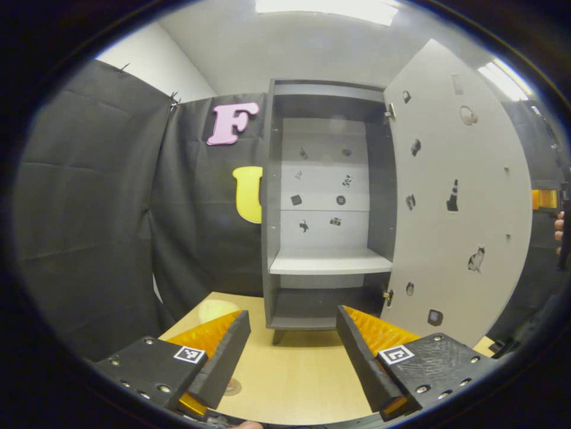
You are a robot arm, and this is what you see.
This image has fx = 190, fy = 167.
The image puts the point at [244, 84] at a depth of 88.3 inches.
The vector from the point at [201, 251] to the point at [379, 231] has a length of 33.8 inches.
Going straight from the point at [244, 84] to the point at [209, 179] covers 95.9 inches.
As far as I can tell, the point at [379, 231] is 24.5 inches from the camera.
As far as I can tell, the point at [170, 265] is 35.8 inches from the camera.
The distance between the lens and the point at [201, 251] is 36.8 inches.
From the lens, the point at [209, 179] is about 37.8 inches away.
